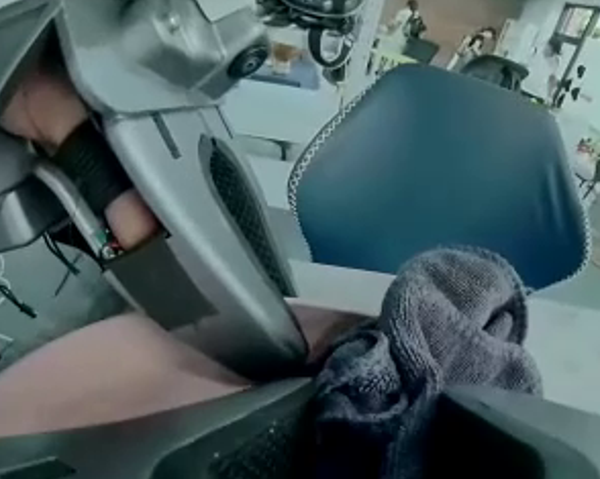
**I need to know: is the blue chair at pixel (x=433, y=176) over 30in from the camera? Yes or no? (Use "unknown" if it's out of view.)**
No

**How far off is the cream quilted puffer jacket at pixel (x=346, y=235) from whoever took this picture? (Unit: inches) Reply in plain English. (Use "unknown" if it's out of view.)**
unknown

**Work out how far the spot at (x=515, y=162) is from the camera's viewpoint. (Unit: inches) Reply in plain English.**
The depth at the spot at (x=515, y=162) is 14.0in.

